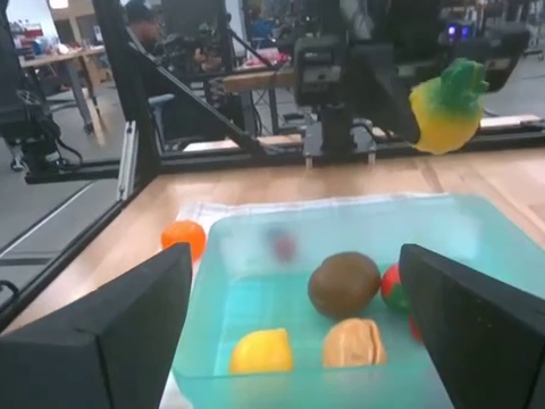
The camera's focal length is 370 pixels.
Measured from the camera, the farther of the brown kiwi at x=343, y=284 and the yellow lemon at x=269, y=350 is the brown kiwi.
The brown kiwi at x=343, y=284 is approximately 2.4 inches in width.
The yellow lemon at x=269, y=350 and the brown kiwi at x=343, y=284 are 3.4 inches apart.
